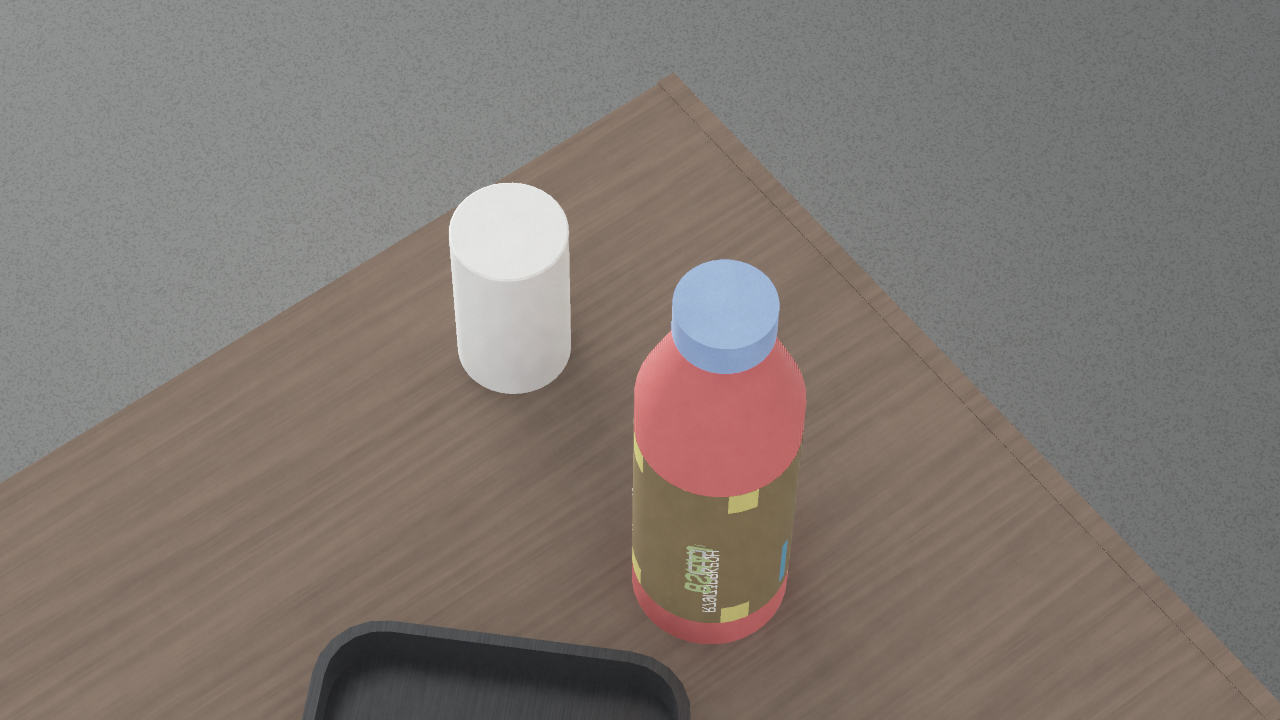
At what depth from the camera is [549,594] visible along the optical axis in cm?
96.9

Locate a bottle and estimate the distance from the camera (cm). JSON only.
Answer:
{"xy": [716, 459], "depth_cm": 86.2}

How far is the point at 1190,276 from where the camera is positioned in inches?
75.93

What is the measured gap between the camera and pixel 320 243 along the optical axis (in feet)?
6.35

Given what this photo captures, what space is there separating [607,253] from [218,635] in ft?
0.64

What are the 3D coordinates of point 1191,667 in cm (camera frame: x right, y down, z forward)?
(17.6, 9.8, 95.7)

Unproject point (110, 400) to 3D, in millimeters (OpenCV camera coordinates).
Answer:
(-331, 25, 1872)

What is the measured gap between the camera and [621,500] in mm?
987

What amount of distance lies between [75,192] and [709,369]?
1188 millimetres

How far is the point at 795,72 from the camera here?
6.606 ft

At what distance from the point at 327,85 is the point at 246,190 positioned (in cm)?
9.9

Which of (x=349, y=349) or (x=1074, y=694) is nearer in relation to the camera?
(x=1074, y=694)

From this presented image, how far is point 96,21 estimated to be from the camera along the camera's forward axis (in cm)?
203.1

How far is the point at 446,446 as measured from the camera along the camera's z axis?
1.00 metres

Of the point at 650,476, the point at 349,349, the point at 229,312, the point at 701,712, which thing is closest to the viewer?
the point at 650,476

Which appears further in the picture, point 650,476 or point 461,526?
point 461,526

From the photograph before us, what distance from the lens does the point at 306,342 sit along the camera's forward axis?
3.343ft

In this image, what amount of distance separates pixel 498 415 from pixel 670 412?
155mm
